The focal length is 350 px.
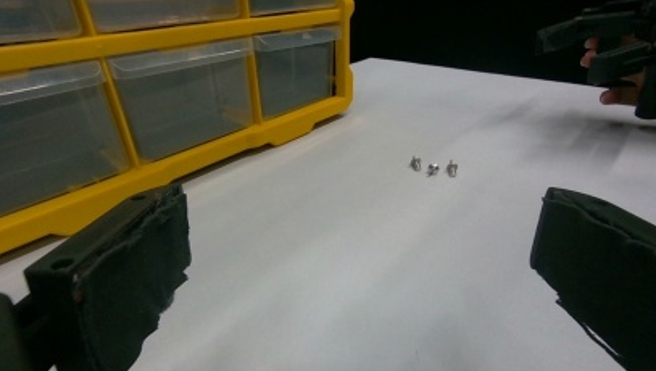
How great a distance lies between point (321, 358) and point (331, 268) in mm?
58

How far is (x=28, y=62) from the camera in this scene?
198 mm

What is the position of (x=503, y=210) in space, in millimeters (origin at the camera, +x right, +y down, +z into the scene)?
(131, 19, 259)

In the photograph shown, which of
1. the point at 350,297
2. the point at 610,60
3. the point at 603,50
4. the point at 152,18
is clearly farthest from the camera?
the point at 603,50

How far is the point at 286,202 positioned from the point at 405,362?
147 millimetres

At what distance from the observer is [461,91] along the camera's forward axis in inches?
20.32

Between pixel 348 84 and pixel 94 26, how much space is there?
26.3cm

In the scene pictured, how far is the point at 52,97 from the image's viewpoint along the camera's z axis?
215 millimetres

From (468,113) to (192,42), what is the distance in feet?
1.075

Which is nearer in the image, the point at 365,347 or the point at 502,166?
the point at 365,347

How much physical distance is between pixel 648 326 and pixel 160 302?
3.85 inches

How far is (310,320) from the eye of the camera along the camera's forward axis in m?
0.180

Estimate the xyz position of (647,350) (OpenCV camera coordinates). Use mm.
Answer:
(59, 31, 65)

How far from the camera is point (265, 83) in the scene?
338 millimetres

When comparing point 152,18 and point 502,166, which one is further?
point 502,166

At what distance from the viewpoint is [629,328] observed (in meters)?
0.068

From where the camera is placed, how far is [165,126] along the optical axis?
279mm

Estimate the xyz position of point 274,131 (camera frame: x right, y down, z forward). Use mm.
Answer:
(-53, -54, 349)

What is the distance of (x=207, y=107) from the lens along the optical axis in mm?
301

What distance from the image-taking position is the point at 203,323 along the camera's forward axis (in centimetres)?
17.8

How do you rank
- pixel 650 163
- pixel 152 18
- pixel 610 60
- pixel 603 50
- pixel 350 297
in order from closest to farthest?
pixel 350 297 < pixel 152 18 < pixel 610 60 < pixel 650 163 < pixel 603 50

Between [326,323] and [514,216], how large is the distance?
16.3cm

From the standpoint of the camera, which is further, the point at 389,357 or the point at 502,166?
the point at 502,166
